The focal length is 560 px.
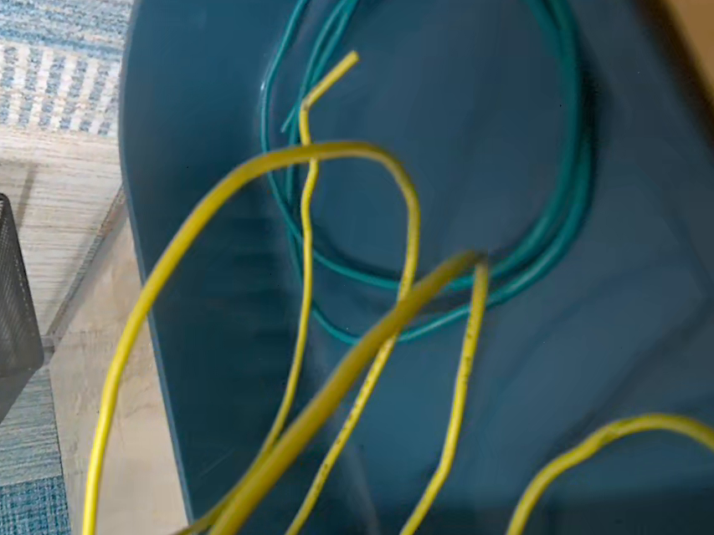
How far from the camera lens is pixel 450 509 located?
188 mm

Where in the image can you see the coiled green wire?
(578, 145)

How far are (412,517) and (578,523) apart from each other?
53 millimetres

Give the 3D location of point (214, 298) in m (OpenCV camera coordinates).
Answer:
(-0.055, 0.011, 0.217)

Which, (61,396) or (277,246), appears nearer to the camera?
(277,246)

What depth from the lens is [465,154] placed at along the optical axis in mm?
185

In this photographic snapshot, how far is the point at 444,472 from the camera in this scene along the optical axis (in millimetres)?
189

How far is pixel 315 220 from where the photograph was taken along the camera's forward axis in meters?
0.232

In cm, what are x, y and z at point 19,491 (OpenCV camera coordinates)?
(-42.0, 26.8, 61.6)

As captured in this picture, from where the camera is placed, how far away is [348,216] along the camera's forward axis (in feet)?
0.720

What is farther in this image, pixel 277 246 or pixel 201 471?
pixel 277 246

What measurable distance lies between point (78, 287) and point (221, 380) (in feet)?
1.231

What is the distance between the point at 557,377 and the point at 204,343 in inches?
4.43

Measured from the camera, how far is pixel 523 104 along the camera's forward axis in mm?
172

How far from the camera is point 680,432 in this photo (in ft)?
0.480

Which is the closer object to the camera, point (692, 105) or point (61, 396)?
point (692, 105)

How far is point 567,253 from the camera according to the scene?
0.163 m

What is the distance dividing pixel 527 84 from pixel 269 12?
101 mm
